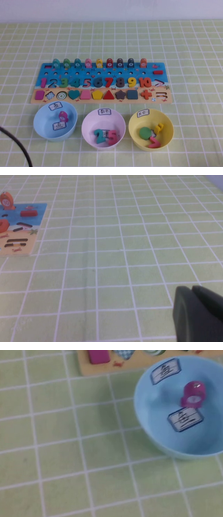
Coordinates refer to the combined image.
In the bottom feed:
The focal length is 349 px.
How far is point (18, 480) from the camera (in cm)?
36.2
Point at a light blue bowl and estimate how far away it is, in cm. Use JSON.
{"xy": [220, 435], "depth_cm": 38.3}
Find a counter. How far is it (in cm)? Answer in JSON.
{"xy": [19, 441], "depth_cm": 38.0}
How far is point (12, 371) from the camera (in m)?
0.42
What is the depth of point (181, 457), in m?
0.35
